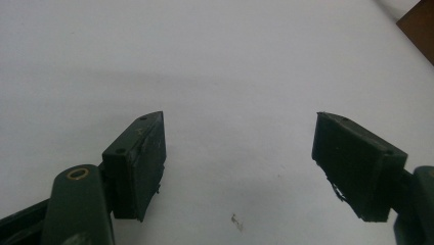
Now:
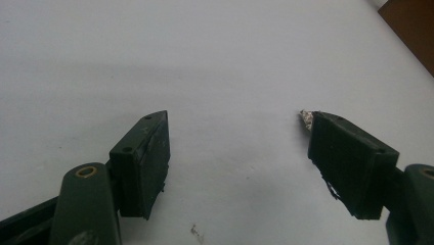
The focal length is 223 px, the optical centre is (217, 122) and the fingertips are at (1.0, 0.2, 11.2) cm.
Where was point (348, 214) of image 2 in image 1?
[355, 217]
